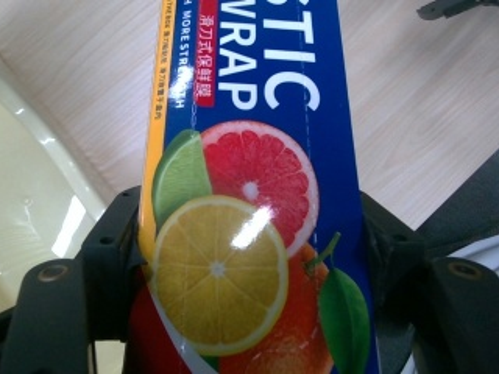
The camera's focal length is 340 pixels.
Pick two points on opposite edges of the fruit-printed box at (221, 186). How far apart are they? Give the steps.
Actual size ≈ 5.4 cm
Edges: (142, 186), (357, 186)
Size in pixels = 357 − 142 = 215 px
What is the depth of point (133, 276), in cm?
7.8
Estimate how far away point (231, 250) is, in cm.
7.8
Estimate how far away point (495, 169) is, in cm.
43.7
